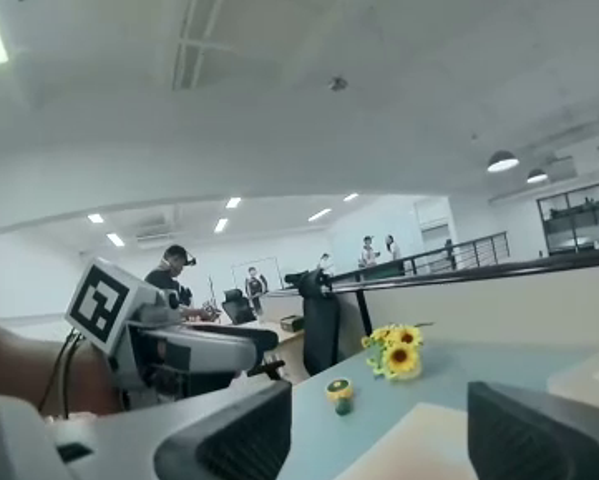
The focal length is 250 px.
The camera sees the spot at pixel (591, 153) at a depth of 293 cm.
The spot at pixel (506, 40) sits 199 cm from the camera.
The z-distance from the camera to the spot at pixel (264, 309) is 256 cm.
